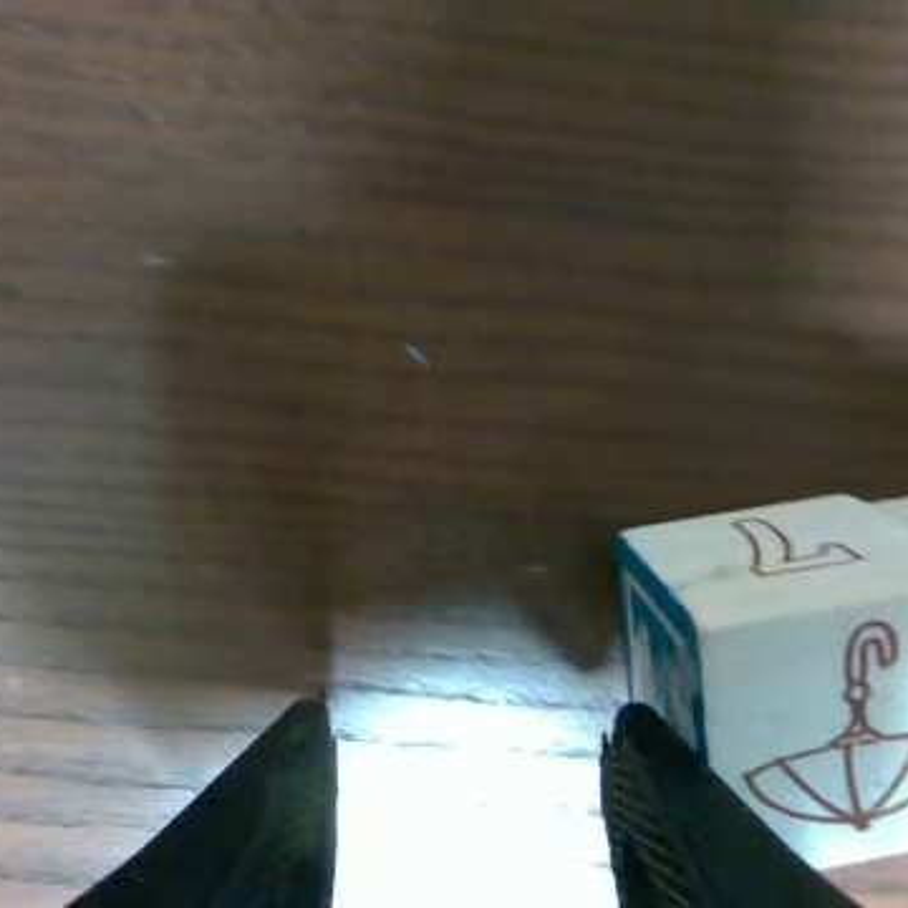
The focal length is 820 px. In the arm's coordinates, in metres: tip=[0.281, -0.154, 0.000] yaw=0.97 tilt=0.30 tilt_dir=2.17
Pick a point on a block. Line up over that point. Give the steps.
Block: pixel (810, 619)
Spot straight below the gripper: (456, 697)
Gap right in the image: about 0.031 m
Gap up in the image: about 0.022 m
Image right, in the arm's axes = (cos(yaw), sin(yaw)) = (cos(0.97), sin(0.97)) = (0.565, 0.825)
Image up, in the arm's axes = (-sin(yaw), cos(yaw)) = (-0.825, 0.565)
Move = gap right * image right + gap up * image up = 0.031 * (0.565, 0.825) + 0.022 * (-0.825, 0.565) = (-0.001, 0.038) m
Goal = tip + move = (0.281, -0.154) + (-0.001, 0.038) = (0.280, -0.116) m
Distance to move = sqrt((-0.001)^2 + 0.038^2) = 0.038 m
Lined up before the move (within 0.02 m)? 0.038 >= 0.02, so no
